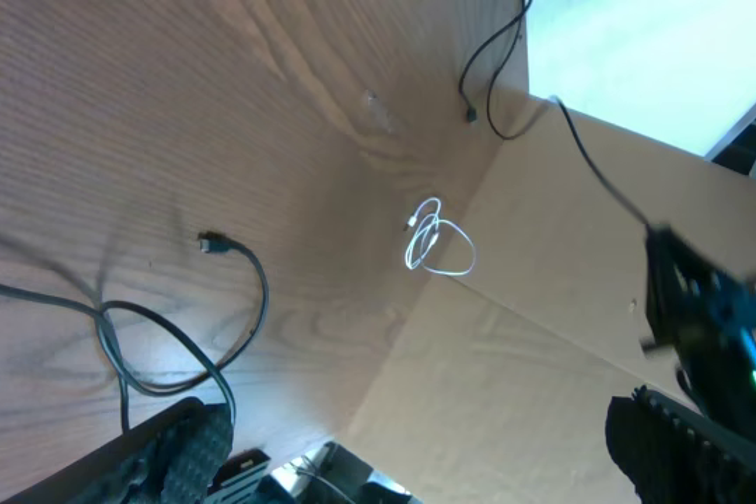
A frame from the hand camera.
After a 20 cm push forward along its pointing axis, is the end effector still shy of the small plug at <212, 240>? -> yes
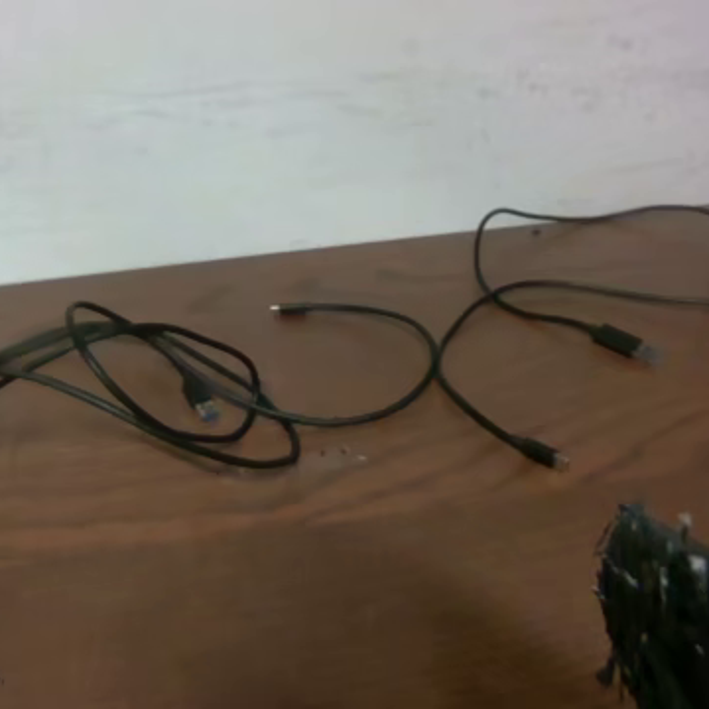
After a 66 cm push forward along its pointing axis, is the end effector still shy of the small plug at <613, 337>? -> no
